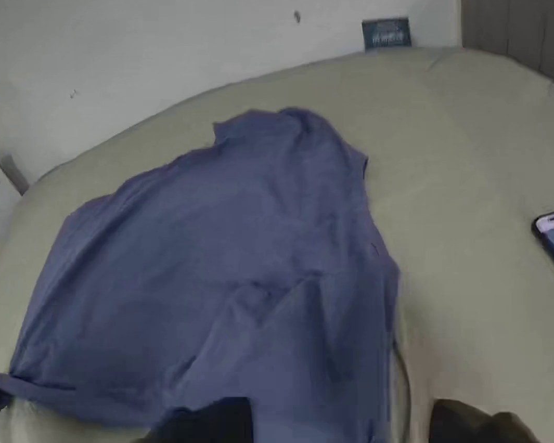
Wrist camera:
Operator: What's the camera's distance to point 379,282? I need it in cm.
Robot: Somewhere near 24.3 cm.
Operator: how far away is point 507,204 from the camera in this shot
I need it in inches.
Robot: That's 10.4 in.
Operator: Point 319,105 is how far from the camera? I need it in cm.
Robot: About 58.7 cm.
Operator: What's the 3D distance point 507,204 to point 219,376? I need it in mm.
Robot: Just about 350 mm.
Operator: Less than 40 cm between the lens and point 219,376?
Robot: yes
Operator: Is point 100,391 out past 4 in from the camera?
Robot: yes
